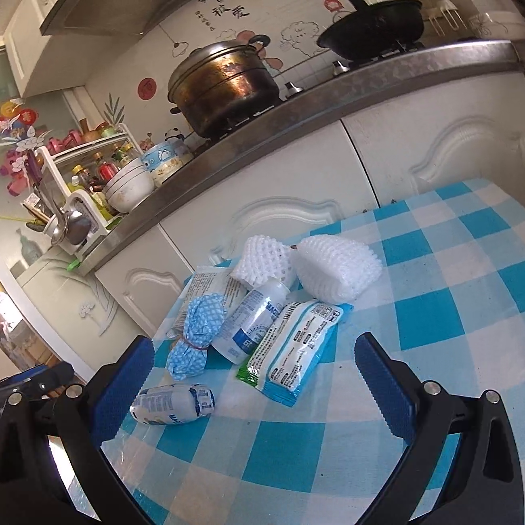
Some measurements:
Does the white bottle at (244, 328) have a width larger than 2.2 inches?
No
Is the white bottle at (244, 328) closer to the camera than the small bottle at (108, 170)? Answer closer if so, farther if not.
Closer
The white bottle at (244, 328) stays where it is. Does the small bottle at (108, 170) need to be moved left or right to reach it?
Right
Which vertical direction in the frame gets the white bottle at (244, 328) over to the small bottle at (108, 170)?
Up
